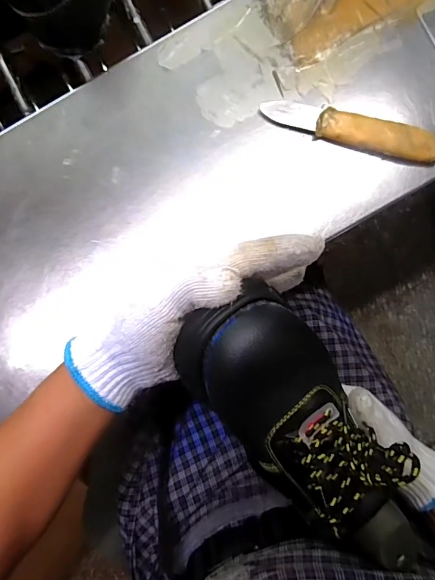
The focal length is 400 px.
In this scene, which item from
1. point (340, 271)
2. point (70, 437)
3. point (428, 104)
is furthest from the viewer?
point (340, 271)

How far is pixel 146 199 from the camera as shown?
37.4 cm

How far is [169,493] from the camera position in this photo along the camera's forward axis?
441mm

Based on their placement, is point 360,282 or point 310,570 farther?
point 360,282

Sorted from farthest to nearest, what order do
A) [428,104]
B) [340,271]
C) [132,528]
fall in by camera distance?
[340,271] > [132,528] > [428,104]

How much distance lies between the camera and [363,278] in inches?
41.75

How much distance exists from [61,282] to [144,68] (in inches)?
8.35

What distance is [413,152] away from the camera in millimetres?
348

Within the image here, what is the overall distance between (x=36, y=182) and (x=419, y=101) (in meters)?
0.362

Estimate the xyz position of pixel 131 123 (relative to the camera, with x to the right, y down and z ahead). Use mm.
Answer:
(-80, -155, 378)

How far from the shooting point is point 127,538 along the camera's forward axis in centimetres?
45.5

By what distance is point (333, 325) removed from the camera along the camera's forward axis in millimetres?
506

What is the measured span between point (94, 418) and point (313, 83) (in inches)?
13.53

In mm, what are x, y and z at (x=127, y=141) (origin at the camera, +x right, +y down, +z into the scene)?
(-83, -138, 378)

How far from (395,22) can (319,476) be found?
0.394 meters

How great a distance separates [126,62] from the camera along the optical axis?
1.250 ft

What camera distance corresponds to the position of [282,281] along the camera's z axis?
1.105 ft

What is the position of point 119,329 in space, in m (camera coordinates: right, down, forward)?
(-0.064, 0.026, 0.266)

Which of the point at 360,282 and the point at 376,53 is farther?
the point at 360,282

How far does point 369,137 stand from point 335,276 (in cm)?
73.0

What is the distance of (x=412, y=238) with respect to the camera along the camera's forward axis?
1.050m

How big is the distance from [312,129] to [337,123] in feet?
0.073
